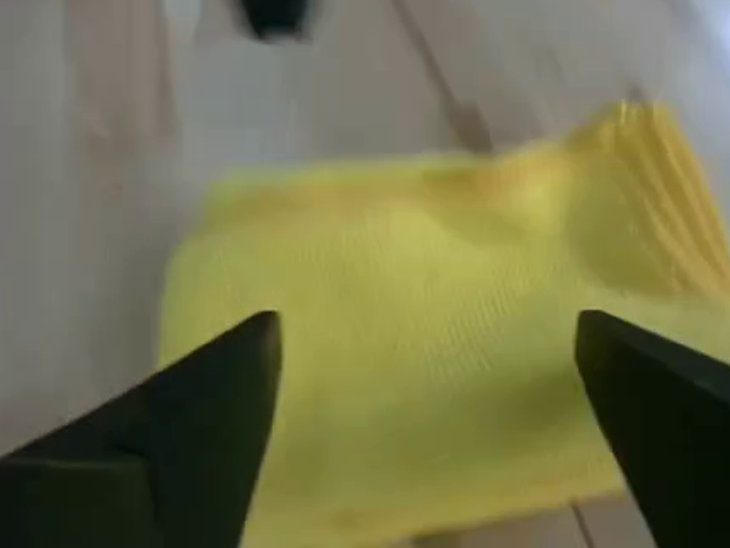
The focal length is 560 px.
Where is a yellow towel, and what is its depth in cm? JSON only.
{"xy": [431, 261], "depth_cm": 15.3}
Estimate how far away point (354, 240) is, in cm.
15.4
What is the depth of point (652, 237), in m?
0.147
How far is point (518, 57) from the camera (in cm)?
22.3
